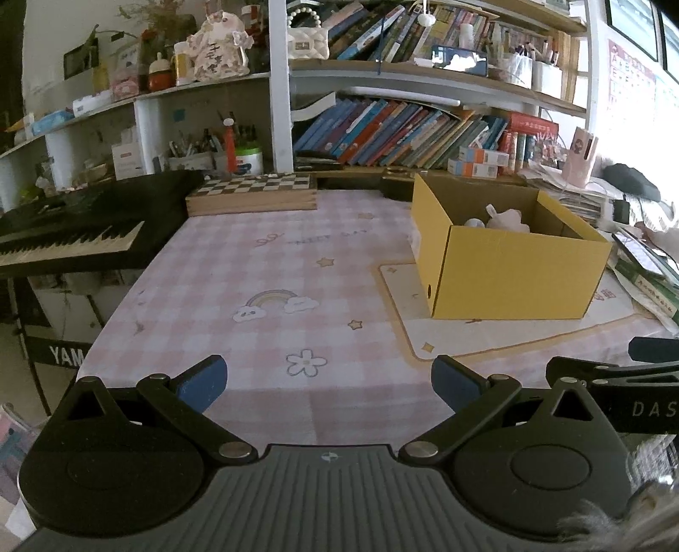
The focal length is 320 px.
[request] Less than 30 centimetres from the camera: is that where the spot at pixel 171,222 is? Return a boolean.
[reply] false
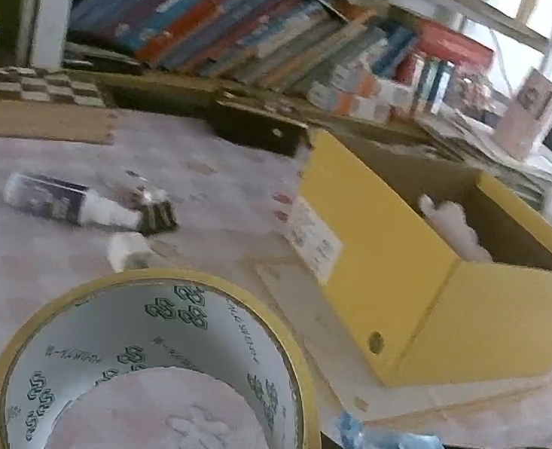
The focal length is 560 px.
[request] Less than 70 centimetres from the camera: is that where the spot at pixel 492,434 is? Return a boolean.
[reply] true
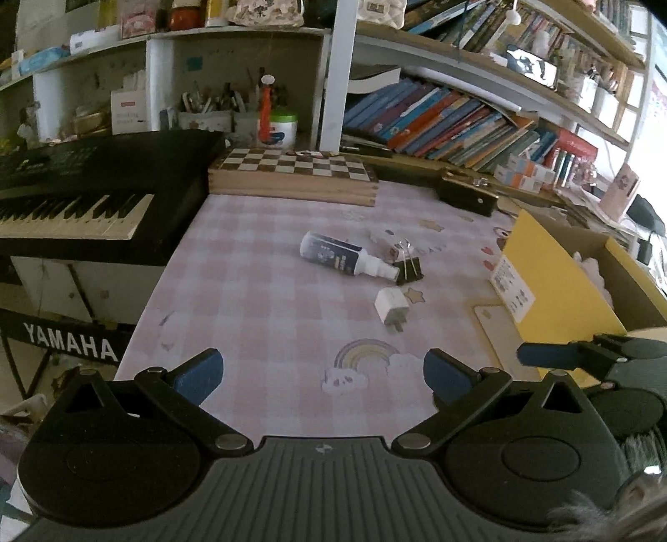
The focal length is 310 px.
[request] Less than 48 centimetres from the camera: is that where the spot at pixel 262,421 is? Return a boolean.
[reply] true
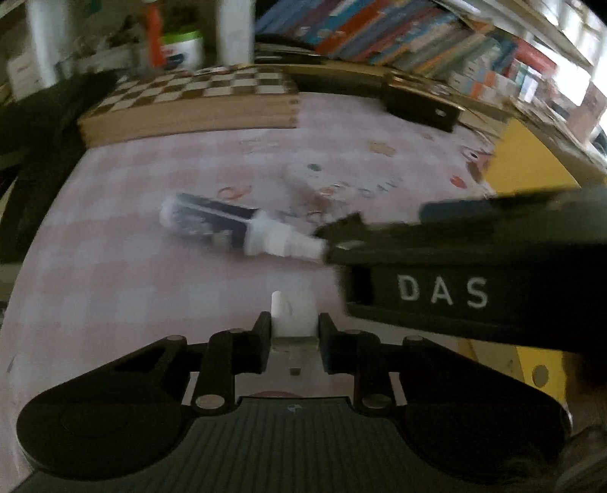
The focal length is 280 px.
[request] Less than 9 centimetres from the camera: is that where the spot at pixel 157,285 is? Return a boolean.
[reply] false
